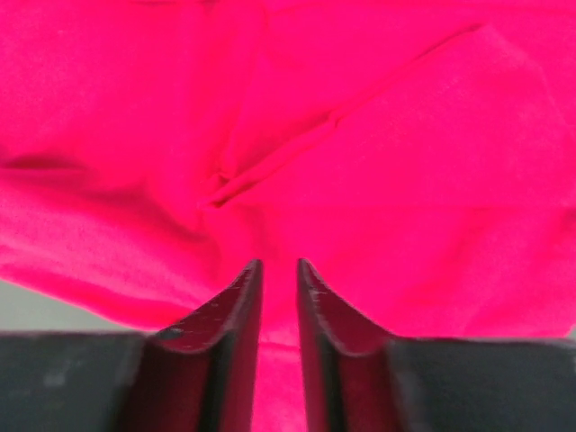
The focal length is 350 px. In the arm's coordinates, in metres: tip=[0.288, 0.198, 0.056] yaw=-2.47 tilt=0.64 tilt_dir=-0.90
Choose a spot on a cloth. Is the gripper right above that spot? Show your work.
Cloth: at (384, 141)
Where the gripper would land: (279, 239)
Gap right in the picture ≈ 0.052 m
Gap up in the picture ≈ 0.051 m
Picture right, in the arm's axes = (cos(yaw), sin(yaw)) = (cos(-2.47), sin(-2.47)) = (-0.783, -0.622)
Picture up, in the arm's axes = (-sin(yaw), cos(yaw)) = (0.622, -0.783)
Move = gap right × picture right + gap up × picture up = 0.052 × (-0.783, -0.622) + 0.051 × (0.622, -0.783) = (-0.009, -0.072) m
New position = tip + move = (0.288, 0.198) + (-0.009, -0.072) = (0.279, 0.126) m
Distance to move = √((-0.009)² + (-0.072)²) = 0.073 m
Lined up (within 0.02 m)? 0.073 ≥ 0.02, so no
